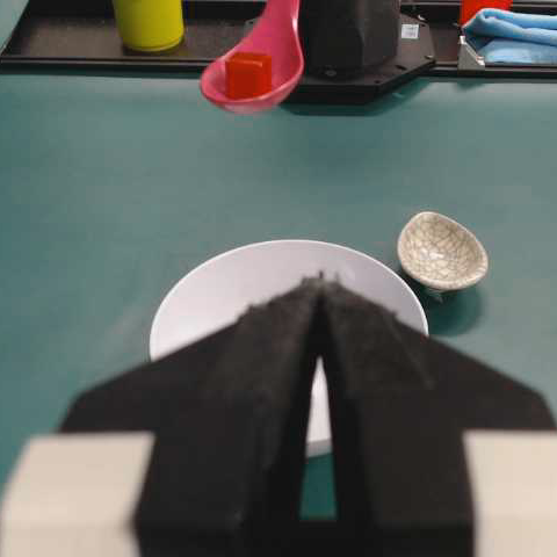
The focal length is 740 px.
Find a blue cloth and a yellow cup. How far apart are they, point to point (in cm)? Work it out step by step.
Blue cloth: pixel (541, 34), depth ~ 80.1 cm
Yellow cup: pixel (147, 22), depth ~ 76.8 cm
Gap across the image ~ 42.0 cm
Depth gap = 80.1 - 76.8 = 3.3 cm
Total distance = sqrt(gap across the image**2 + depth gap**2) = sqrt(42.0**2 + 3.3**2) = 42.1 cm
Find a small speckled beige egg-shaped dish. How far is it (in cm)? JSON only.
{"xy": [442, 248], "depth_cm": 49.0}
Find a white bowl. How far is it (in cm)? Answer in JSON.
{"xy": [223, 291], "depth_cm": 39.0}
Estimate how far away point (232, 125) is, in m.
0.660
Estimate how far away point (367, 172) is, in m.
0.601
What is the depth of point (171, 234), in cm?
53.0
